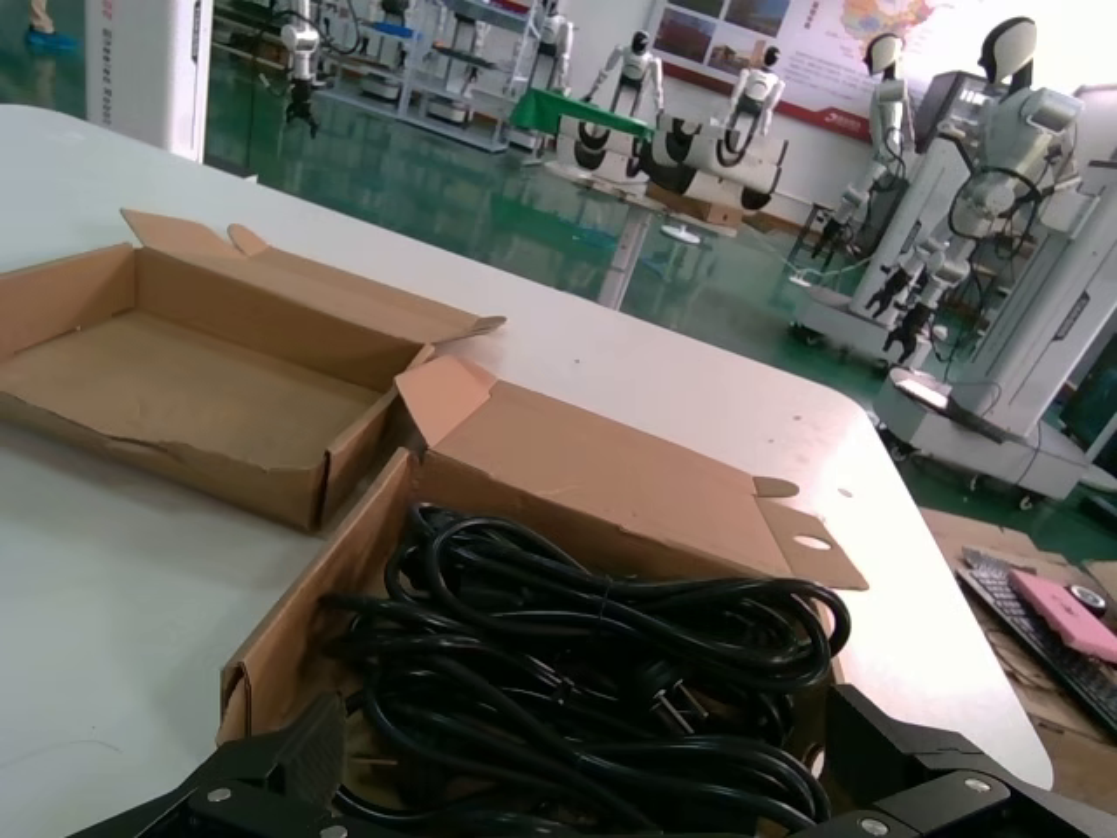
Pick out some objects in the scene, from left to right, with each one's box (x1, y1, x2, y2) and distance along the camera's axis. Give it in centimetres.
- open brown cardboard box: [0, 211, 503, 529]; 48.9 cm
- metal shelf rack: [213, 0, 546, 152]; 451.0 cm
- open brown cardboard box: [218, 356, 866, 740]; 42.5 cm
- black power cable: [323, 506, 850, 836]; 27.9 cm
- humanoid robot: [531, 0, 574, 94]; 448.9 cm
- humanoid robot: [583, 31, 665, 119]; 434.9 cm
- open brown cardboard box: [646, 183, 745, 229]; 168.9 cm
- humanoid robot: [723, 47, 785, 148]; 425.7 cm
- humanoid robot: [813, 33, 915, 257]; 321.0 cm
- humanoid robot: [869, 17, 1082, 365]; 188.1 cm
- open brown cardboard box: [922, 510, 1117, 815]; 93.3 cm
- black computer keyboard: [958, 548, 1117, 740]; 102.6 cm

